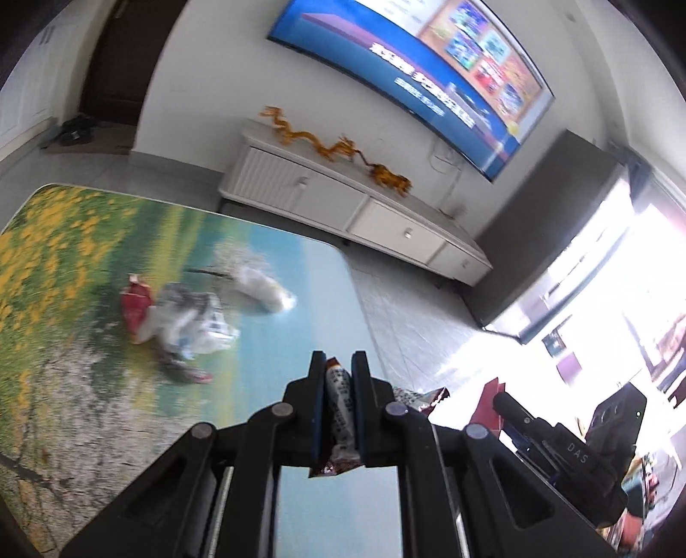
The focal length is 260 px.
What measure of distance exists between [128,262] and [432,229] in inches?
56.14

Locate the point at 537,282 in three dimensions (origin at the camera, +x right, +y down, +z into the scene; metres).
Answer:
(1.371, -0.044, 1.456)

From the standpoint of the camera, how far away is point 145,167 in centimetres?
101.5

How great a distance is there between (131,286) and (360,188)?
1076 mm

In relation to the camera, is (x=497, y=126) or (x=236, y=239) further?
(x=497, y=126)

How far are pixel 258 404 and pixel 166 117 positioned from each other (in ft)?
4.583

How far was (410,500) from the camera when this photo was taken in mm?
45

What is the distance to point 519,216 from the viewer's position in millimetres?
1609

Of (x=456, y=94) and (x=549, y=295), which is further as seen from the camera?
(x=549, y=295)

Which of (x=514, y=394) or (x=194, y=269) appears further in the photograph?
(x=514, y=394)

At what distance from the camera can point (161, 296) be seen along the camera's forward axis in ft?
0.582

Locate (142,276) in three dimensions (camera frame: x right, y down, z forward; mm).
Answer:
(-219, -14, 232)

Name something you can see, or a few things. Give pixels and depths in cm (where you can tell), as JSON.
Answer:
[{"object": "white TV cabinet", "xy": [343, 206], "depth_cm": 118.5}, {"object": "white wad", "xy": [266, 290], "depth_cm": 28.3}, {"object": "wide screen", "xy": [412, 73], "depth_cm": 89.6}, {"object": "thin white snack wrapper", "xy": [340, 412], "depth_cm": 9.2}, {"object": "red wrapper", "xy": [135, 307], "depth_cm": 18.3}, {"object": "printed table", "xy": [64, 408]}]

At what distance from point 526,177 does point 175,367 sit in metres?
2.304

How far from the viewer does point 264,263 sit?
0.352 metres

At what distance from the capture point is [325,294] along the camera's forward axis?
0.374 metres

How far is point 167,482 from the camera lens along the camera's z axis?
4.6cm

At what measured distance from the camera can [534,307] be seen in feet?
5.700
